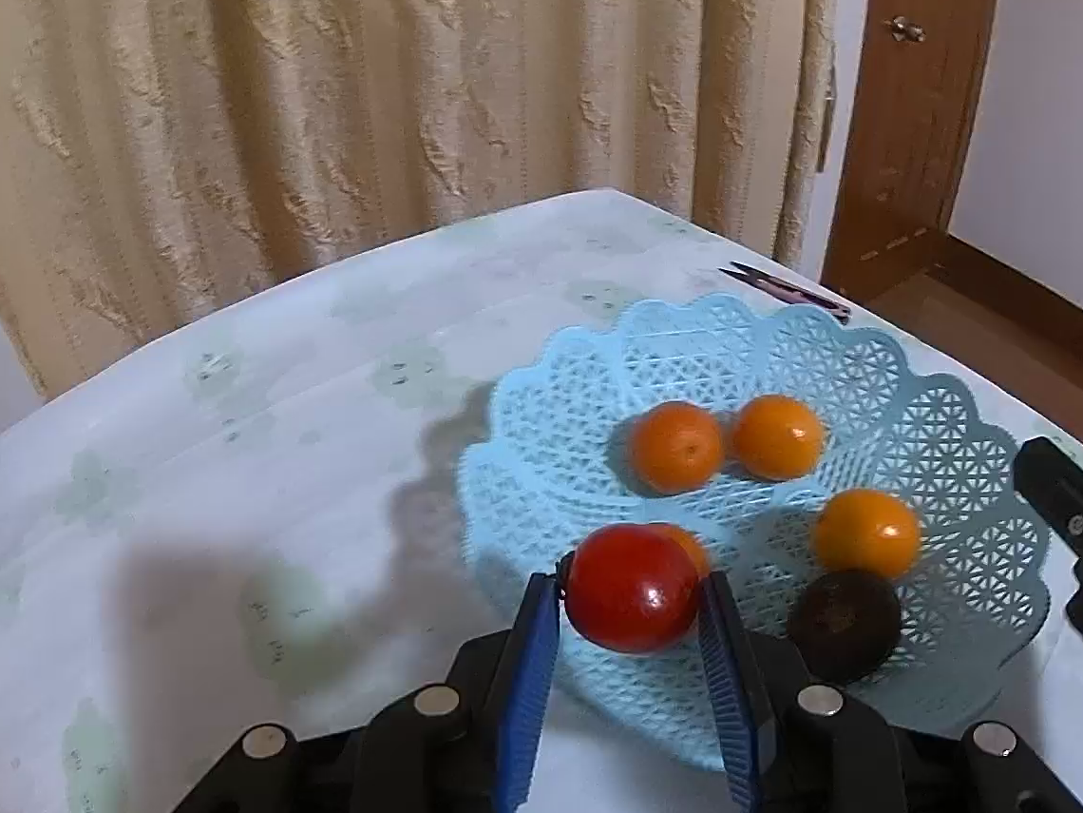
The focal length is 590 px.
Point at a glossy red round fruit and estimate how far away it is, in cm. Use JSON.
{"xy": [635, 589], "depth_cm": 11.2}
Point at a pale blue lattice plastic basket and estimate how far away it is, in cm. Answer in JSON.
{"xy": [967, 470], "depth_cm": 21.9}
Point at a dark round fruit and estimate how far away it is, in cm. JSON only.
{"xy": [845, 622], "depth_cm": 17.9}
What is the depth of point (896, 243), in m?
1.771
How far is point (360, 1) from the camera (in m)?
0.430
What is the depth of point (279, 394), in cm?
29.7
